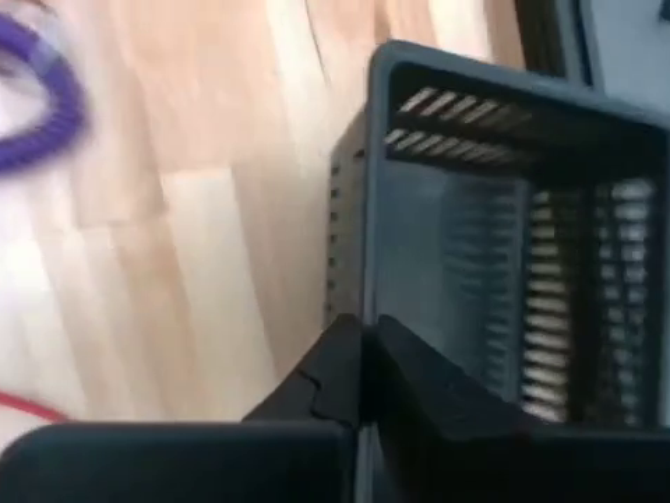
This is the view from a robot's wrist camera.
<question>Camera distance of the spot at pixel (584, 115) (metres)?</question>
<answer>0.130 metres.</answer>
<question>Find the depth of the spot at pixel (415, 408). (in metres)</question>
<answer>0.067 metres.</answer>
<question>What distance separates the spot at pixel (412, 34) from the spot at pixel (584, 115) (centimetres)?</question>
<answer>7.8 centimetres.</answer>
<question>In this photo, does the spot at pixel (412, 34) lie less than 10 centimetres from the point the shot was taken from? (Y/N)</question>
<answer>N.</answer>
